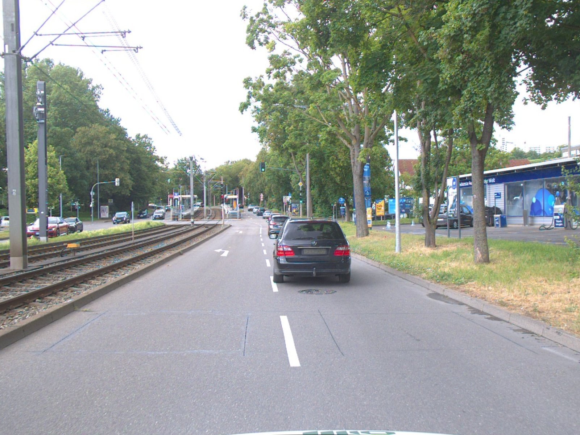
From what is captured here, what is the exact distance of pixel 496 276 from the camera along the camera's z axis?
11.5 m

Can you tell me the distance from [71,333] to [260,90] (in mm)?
26507

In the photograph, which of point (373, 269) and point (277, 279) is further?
point (373, 269)

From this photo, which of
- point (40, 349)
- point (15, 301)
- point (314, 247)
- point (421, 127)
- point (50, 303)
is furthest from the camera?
point (421, 127)

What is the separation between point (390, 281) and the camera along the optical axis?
13.8 meters

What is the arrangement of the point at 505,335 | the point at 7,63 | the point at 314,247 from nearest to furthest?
the point at 505,335, the point at 314,247, the point at 7,63

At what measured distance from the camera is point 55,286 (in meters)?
12.8

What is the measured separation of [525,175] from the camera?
41.3 meters

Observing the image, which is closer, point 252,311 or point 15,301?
point 252,311

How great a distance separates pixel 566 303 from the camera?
27.6 feet

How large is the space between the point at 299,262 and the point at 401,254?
7.32 m

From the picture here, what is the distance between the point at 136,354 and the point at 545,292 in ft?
21.5

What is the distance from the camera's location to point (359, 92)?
1477 cm

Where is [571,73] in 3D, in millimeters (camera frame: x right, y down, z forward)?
(5012, -2445, 10165)

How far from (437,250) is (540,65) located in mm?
8290

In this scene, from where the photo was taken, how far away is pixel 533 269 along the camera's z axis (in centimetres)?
1170

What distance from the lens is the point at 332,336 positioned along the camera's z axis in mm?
7520

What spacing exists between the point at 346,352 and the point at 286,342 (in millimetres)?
933

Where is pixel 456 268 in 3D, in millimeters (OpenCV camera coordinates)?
(3824, 1108, 13256)

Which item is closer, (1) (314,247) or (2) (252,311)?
(2) (252,311)

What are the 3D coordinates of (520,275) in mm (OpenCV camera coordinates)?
(4642, 1108, 11569)

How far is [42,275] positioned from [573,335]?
483 inches

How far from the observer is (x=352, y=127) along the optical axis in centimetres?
2874
